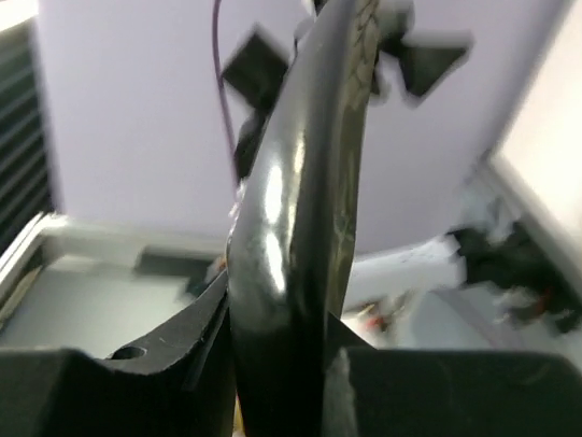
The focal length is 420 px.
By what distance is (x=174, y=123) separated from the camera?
79.2cm

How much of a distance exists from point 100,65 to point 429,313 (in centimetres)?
85.3

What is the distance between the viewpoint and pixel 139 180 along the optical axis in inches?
34.08

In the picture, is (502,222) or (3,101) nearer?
(502,222)

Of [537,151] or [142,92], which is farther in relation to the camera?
[142,92]

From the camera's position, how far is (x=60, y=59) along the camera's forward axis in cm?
71.8

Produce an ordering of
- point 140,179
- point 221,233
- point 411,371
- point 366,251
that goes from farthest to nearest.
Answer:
point 366,251
point 221,233
point 140,179
point 411,371

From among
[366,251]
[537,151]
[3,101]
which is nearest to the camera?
[537,151]

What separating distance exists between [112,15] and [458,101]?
63.8cm

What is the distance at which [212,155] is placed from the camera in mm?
833

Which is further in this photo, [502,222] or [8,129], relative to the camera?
[8,129]

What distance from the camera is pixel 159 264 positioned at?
3.206 ft

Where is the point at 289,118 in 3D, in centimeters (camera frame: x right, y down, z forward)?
(0.0, -2.0, 8.6)

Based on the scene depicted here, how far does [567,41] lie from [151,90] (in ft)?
2.24

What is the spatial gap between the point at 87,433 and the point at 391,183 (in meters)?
0.93

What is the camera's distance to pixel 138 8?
0.67m

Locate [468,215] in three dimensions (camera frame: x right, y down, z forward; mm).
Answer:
(362, -6, 871)

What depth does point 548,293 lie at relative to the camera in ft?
2.05

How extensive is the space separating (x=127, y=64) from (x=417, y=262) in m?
0.59

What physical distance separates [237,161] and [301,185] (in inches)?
17.62

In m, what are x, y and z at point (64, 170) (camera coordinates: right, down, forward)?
(-0.466, -0.098, 0.849)

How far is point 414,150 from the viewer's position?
877 millimetres

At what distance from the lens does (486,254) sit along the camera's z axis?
61.8cm
